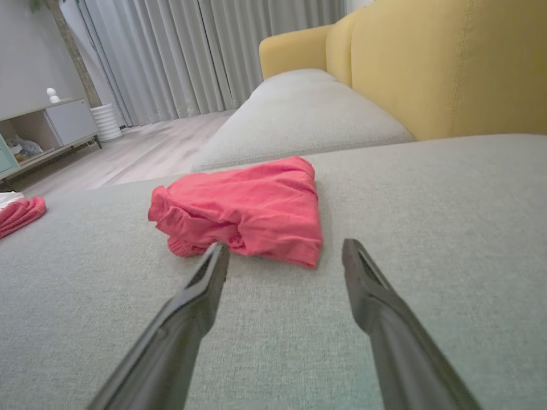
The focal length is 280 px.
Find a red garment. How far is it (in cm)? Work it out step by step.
Pixel: (249, 208)
Endpoints: (157, 228), (317, 210)
Size in pixels = sqrt((317 - 157)**2 + (228 - 210)**2) = 161 px
Actual size ~ 13.8 cm
Depth = focal length * actual size / size in pixels = 280 * 13.8 / 161 = 24.0 cm
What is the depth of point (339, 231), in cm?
26.0
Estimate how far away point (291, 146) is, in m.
0.654
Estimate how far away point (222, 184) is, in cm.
28.6
